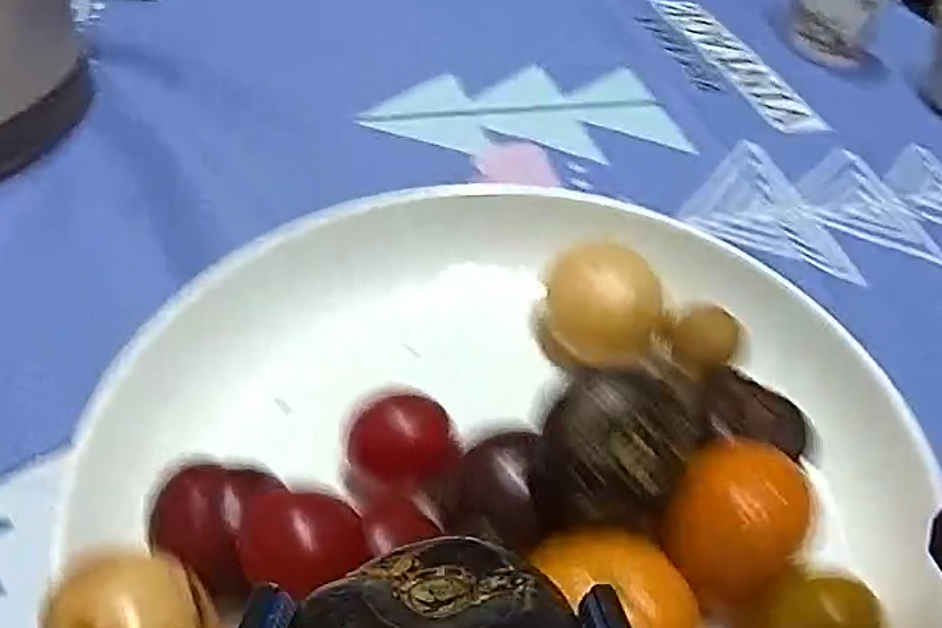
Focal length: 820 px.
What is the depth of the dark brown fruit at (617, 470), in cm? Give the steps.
Actual size ≈ 3.7 cm
Edge pixels: (615, 525), (623, 370)
Size in pixels = √((623 - 615)² + (525 - 370)²) = 155 px
Distance = focal length × actual size / size in pixels = 820 × 3.7 / 155 = 19.6 cm
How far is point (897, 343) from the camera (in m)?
0.301
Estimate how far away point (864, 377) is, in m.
0.242
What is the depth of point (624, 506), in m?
0.190
